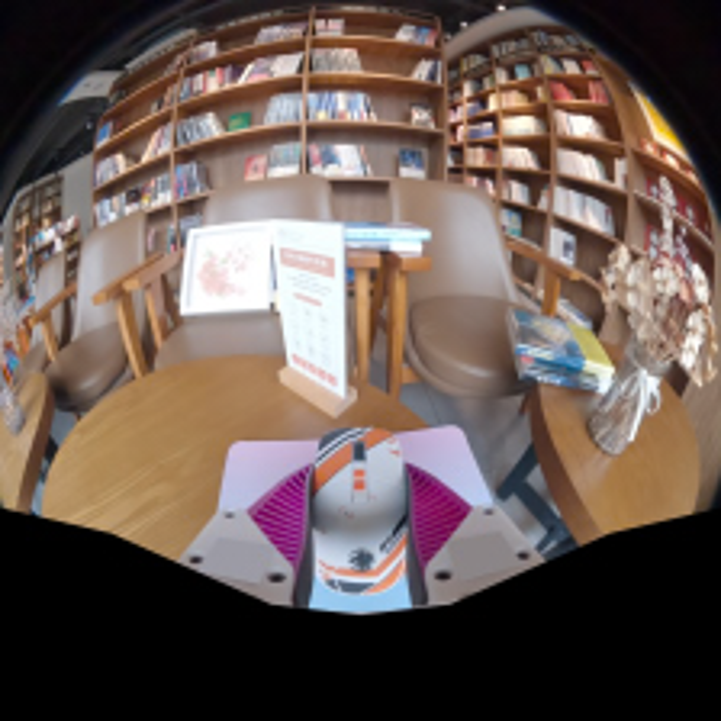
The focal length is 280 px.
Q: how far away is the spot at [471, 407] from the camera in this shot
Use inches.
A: It's roughly 42.0 in from the lens.
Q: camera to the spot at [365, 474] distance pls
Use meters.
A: That's 0.133 m.
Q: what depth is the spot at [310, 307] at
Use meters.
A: That's 0.288 m.
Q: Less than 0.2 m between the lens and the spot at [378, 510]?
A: Yes
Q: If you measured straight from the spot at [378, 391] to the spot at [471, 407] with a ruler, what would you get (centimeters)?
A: Approximately 83.5 cm.
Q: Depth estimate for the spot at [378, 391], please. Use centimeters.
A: Depth: 36.4 cm.
